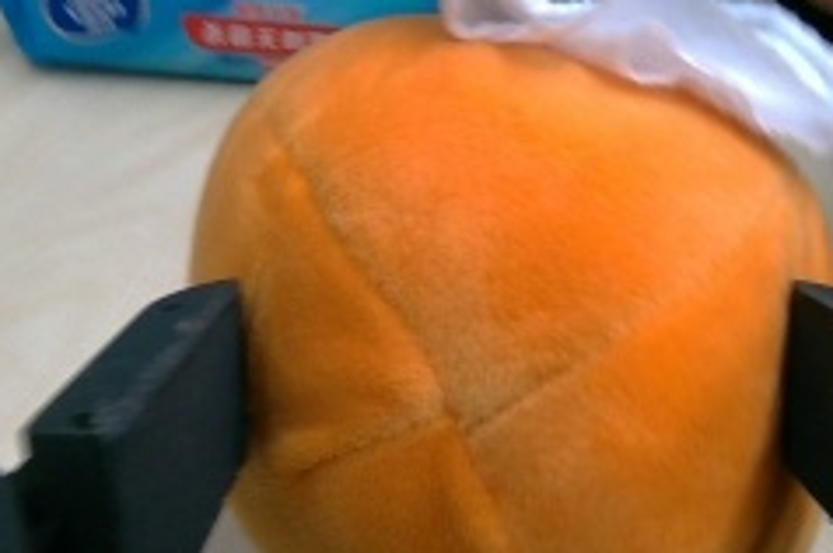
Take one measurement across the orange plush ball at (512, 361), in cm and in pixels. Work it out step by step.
Physical span ~ 6.0 cm
Edges: (251, 340), (774, 383)
Apparent span = sqrt((774 - 251)**2 + (383 - 340)**2) = 525 px
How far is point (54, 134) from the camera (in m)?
0.268
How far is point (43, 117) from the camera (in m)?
0.274
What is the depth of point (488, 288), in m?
0.077
